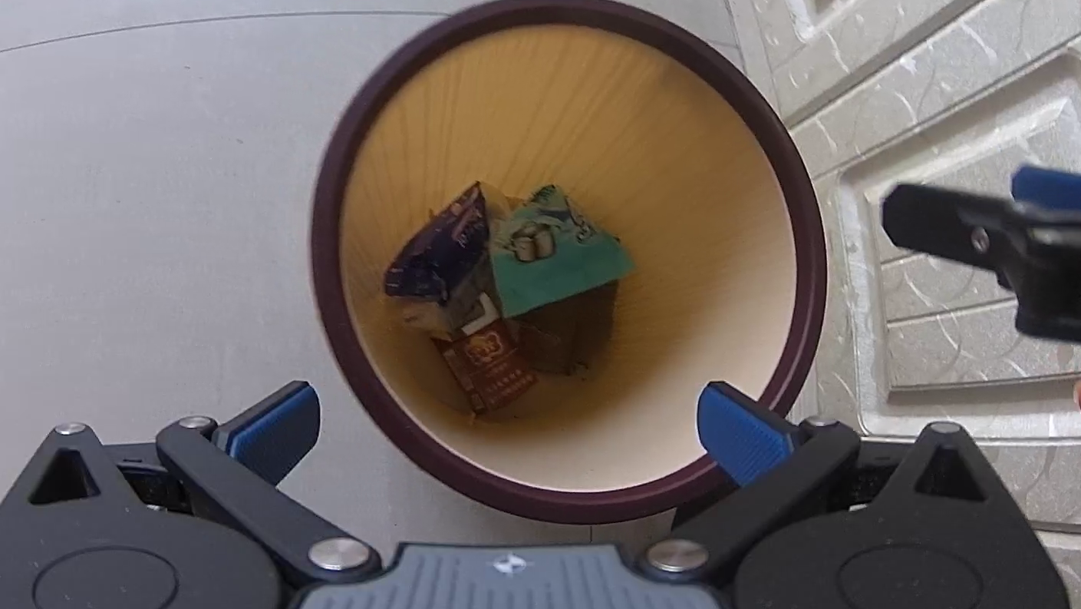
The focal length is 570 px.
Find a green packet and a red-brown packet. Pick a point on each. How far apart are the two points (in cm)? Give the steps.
Green packet: pixel (558, 259), depth ≈ 43.6 cm
Red-brown packet: pixel (489, 362), depth ≈ 47.1 cm
Gap across the image ≈ 10.1 cm
Depth gap = 47.1 - 43.6 = 3.5 cm
Straight-line distance = √(gap across the image² + depth gap²) = √(10.1² + 3.5²) = 10.7 cm
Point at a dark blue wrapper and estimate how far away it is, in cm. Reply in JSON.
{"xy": [436, 253], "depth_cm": 45.0}
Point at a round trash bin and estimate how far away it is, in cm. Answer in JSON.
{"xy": [802, 232], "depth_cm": 27.5}
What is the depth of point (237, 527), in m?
0.067
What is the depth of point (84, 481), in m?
0.074
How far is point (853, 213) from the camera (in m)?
0.425
